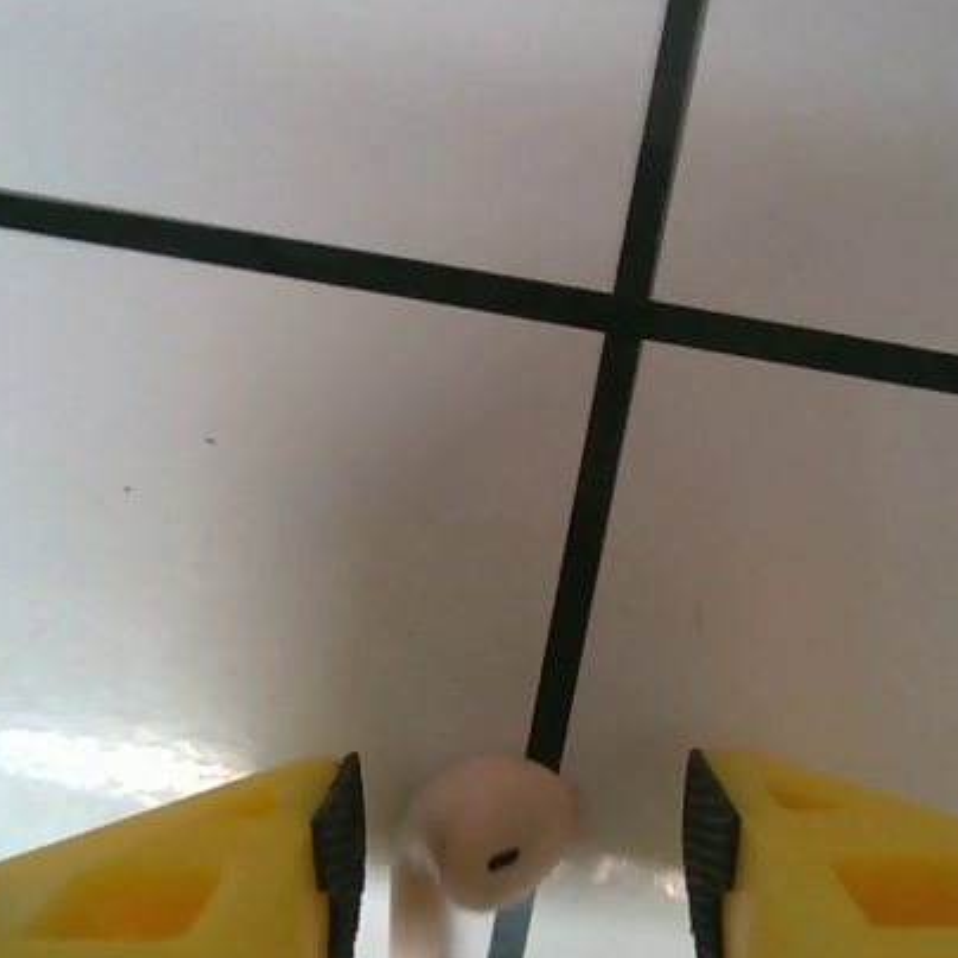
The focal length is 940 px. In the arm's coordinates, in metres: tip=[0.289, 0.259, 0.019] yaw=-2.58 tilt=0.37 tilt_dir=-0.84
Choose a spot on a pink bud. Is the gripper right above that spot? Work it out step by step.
Pink bud: pixel (484, 833)
Going straight down, the gripper lands at: (526, 776)
Error right in the image ≈ -0.004 m
Error up in the image ≈ -0.005 m
Image right, in the arm's axes = (cos(yaw), sin(yaw)) = (cos(-2.58), sin(-2.58)) = (-0.846, -0.533)
Image up, in the arm's axes = (-sin(yaw), cos(yaw)) = (0.533, -0.846)
Move = error right * image right + error up * image up = -0.004 * (-0.846, -0.533) + (-0.005) * (0.533, -0.846) = (0.001, 0.006) m
Target = tip + move = (0.289, 0.259) + (0.001, 0.006) = (0.290, 0.265) m
Distance to move = sqrt(0.001^2 + 0.006^2) = 0.006 m
Lined up (within 0.02 m)? 0.006 < 0.02, so yes
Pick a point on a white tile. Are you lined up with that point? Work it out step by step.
White tile: pixel (219, 470)
Going straight down, the gripper lands at: (526, 776)
Error right in the image ≈ -0.032 m
Error up in the image ≈ 0.033 m
Image right, in the arm's axes = (cos(yaw), sin(yaw)) = (cos(-2.58), sin(-2.58)) = (-0.846, -0.533)
Image up, in the arm's axes = (-sin(yaw), cos(yaw)) = (0.533, -0.846)
Move = error right * image right + error up * image up = -0.032 * (-0.846, -0.533) + 0.033 * (0.533, -0.846) = (0.045, -0.011) m
Target = tip + move = (0.289, 0.259) + (0.045, -0.011) = (0.334, 0.248) m
Distance to move = sqrt(0.045^2 + (-0.011)^2) = 0.046 m
Lined up (within 0.02 m)? 0.046 >= 0.02, so no
